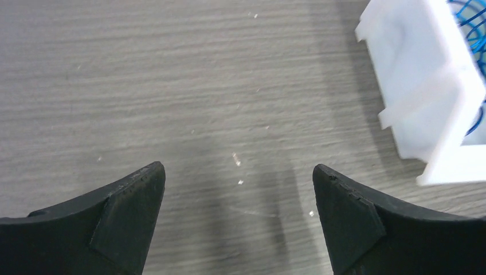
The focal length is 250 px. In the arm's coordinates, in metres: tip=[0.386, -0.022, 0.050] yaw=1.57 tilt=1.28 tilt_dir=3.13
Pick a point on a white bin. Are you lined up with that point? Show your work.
White bin: at (429, 77)
Spot straight below the gripper: (236, 182)
Error right in the image ≈ 0.119 m
Error up in the image ≈ 0.054 m
Image right, in the arm's axes = (cos(yaw), sin(yaw)) = (cos(1.57), sin(1.57)) = (0.001, 1.000)
Image up, in the arm's axes = (-sin(yaw), cos(yaw)) = (-1.000, 0.001)
Move = error right × image right + error up × image up = 0.119 × (0.001, 1.000) + 0.054 × (-1.000, 0.001) = (-0.054, 0.119) m
Target = tip + move = (0.386, -0.022) + (-0.054, 0.119) = (0.332, 0.097) m
Length of the move = √((-0.054)² + 0.119²) = 0.131 m
Lined up (within 0.02 m)? 0.131 ≥ 0.02, so no
